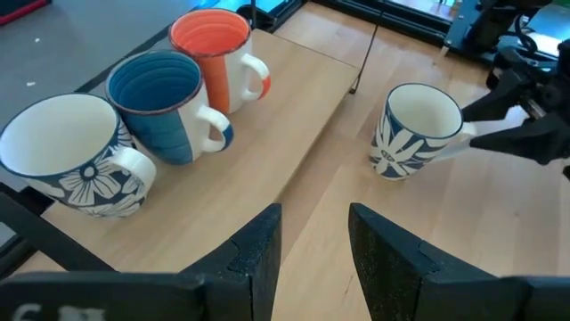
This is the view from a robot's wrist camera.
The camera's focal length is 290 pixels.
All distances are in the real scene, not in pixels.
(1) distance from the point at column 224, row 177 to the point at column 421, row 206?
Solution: ~255 millimeters.
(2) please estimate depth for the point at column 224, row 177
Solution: ~331 millimeters.
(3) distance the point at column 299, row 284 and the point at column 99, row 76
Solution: ~1822 millimeters.
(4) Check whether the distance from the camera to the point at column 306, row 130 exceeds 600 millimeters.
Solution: No.
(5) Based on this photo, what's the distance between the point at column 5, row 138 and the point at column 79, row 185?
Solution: ~65 millimeters.
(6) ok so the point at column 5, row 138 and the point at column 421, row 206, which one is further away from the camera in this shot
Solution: The point at column 421, row 206.
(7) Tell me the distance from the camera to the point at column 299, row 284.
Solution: ~314 millimeters.
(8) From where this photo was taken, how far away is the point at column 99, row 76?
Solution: ~1631 millimeters.
